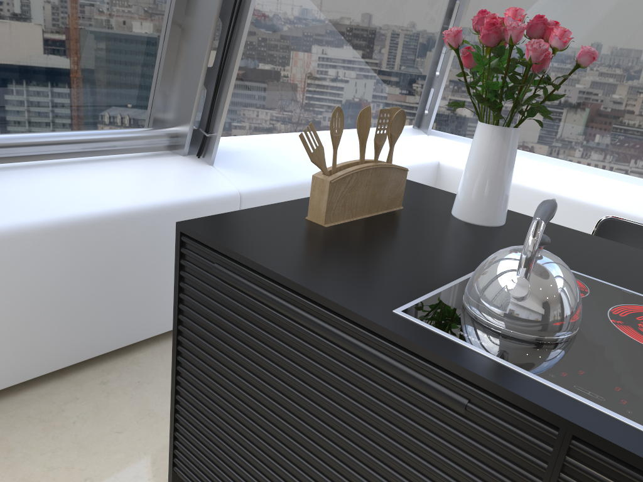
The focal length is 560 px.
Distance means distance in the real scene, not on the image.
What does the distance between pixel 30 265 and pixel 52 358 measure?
38cm

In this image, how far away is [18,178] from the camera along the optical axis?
1.98 m

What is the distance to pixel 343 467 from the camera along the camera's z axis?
1.12 m

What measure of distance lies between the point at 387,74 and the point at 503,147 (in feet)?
7.33

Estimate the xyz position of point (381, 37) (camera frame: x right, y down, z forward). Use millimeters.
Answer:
(362, -1231, 3365)

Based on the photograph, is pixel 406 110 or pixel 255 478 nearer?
pixel 255 478

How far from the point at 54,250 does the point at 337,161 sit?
5.33 ft

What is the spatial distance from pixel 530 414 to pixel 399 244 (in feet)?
2.04

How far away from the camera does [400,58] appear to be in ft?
11.9

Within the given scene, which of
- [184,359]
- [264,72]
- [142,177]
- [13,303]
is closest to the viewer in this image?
[184,359]

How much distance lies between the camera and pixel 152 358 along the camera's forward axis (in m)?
2.28

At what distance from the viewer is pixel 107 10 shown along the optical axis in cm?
212

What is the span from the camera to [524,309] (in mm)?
991

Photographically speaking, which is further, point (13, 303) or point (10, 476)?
point (13, 303)

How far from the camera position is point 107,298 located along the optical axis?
2110 mm

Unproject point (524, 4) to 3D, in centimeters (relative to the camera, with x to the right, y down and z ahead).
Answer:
(123, -144, 339)

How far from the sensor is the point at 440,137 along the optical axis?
3.98m

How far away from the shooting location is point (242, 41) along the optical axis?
2.26 meters

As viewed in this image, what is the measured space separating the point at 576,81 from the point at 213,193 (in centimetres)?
237

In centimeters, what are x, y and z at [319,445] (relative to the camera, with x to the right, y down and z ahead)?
(0, 43, 116)

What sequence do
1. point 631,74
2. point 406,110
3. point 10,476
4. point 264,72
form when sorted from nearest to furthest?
point 10,476, point 264,72, point 631,74, point 406,110

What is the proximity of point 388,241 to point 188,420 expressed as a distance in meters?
0.73

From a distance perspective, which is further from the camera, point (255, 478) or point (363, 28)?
point (363, 28)
